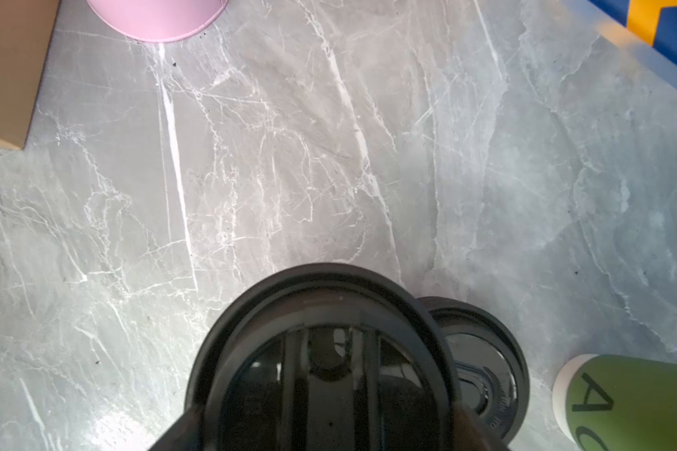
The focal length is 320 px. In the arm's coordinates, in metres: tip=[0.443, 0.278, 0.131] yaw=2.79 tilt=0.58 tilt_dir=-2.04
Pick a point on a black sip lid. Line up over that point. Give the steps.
Black sip lid: at (323, 395)
Spot straight below the gripper: (324, 419)
Error right in the picture ≈ -0.001 m
Error up in the picture ≈ 0.009 m
Picture right, in the arm's axes = (cos(yaw), sin(yaw)) = (cos(2.79), sin(2.79)) = (-0.939, 0.344)
Picture up, in the arm's axes = (-sin(yaw), cos(yaw)) = (-0.344, -0.939)
Move = error right × picture right + error up × picture up = -0.001 × (-0.939, 0.344) + 0.009 × (-0.344, -0.939) = (-0.002, -0.009) m
New position = tip + move = (0.443, 0.278) + (-0.002, -0.009) = (0.441, 0.269) m
Length of the move = √((-0.002)² + (-0.009)²) = 0.009 m
Lined up before moving (within 0.02 m)? 0.009 < 0.02, so yes
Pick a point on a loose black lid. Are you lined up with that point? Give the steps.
Loose black lid: at (482, 371)
Spot straight below the gripper: (324, 419)
Error right in the picture ≈ 0.092 m
Error up in the picture ≈ -0.010 m (measured in the arm's xy plane; from this camera angle, the point appears above the landing spot)
Picture right, in the arm's axes = (cos(yaw), sin(yaw)) = (cos(2.79), sin(2.79)) = (-0.939, 0.344)
Picture up, in the arm's axes = (-sin(yaw), cos(yaw)) = (-0.344, -0.939)
Move = error right × picture right + error up × picture up = 0.092 × (-0.939, 0.344) + (-0.010) × (-0.344, -0.939) = (-0.083, 0.041) m
New position = tip + move = (0.443, 0.278) + (-0.083, 0.041) = (0.360, 0.319) m
Length of the move = √((-0.083)² + 0.041²) = 0.093 m
Lined up (within 0.02 m)? 0.093 ≥ 0.02, so no
